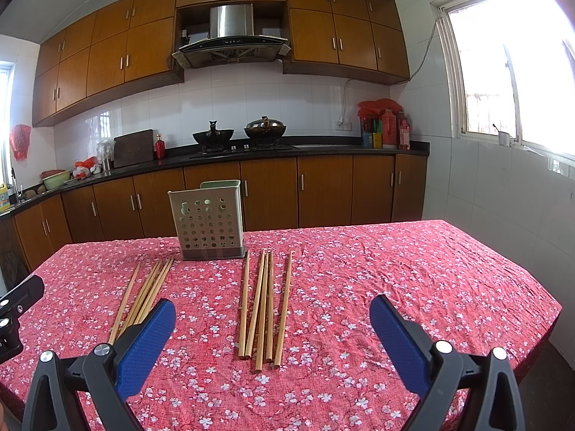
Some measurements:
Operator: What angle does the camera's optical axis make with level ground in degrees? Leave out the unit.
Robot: 19
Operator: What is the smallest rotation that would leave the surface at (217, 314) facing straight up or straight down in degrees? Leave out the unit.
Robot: 0
